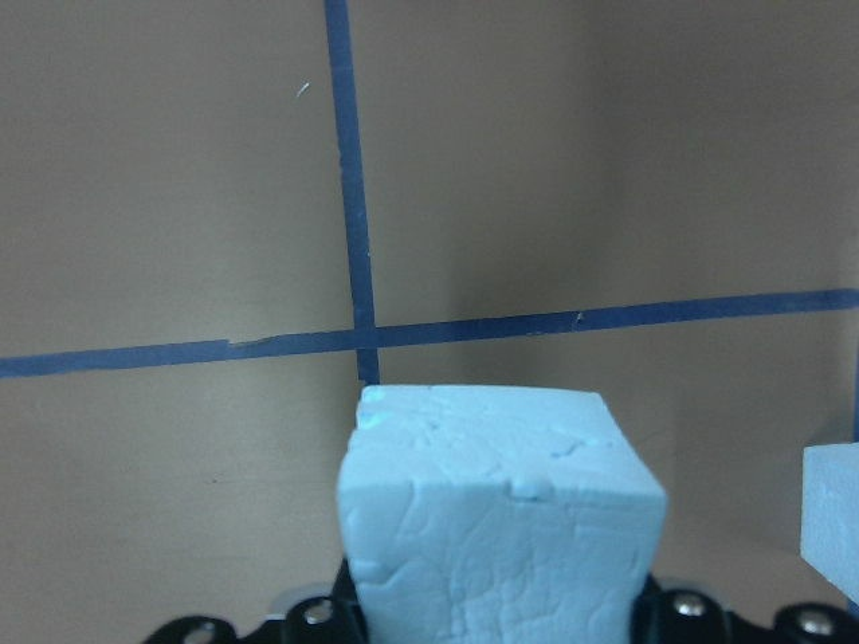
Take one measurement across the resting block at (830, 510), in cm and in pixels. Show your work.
Physical size ≈ 6.4 cm
Edge pixels: (830, 446), (830, 580)
Apparent size = 580 - 446 = 134 px
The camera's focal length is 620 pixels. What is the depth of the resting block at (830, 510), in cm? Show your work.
Distance from the camera = focal length · physical size / apparent size = 620 · 6.4 / 134 = 29.6 cm
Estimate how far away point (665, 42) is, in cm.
27.7
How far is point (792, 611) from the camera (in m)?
0.10
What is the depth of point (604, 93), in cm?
28.0
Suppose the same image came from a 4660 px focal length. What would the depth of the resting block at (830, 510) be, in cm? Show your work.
Distance from the camera = focal length · physical size / apparent size = 4660 · 6.4 / 134 = 222.6 cm
